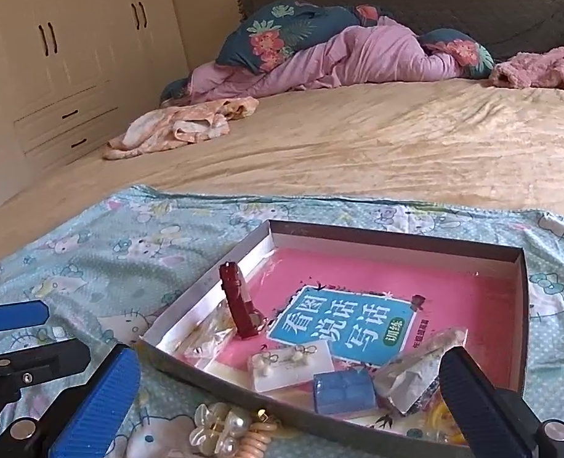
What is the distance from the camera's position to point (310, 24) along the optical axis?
143.2 centimetres

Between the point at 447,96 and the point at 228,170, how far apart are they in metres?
0.74

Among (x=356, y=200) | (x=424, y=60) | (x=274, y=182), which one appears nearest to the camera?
(x=356, y=200)

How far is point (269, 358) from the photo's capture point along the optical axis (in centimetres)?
29.3

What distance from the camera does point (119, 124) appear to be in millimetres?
2451

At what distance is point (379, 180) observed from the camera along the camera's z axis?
602mm

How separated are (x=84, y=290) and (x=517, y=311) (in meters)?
0.52

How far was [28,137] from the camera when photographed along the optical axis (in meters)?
1.87

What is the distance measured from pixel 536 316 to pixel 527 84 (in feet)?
3.97

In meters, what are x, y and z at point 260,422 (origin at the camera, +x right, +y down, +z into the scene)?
(-0.015, 0.136, 0.241)

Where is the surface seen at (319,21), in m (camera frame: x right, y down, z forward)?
(0.155, -0.893, 1.451)

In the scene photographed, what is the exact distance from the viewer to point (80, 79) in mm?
2106

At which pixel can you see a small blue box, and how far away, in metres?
[345,389], 0.240 metres

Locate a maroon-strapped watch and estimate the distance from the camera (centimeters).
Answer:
(241,306), 31.3 centimeters

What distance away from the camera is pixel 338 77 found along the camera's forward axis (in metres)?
1.47

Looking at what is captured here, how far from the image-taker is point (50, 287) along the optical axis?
49.7 centimetres

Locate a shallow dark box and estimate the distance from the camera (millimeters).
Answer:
[310,421], 225 millimeters

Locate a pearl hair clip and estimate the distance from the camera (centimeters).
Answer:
(218, 429), 24.1 centimeters

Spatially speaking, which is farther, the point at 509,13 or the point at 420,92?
the point at 509,13

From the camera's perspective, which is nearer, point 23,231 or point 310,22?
point 23,231

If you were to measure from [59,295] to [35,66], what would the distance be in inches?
82.76
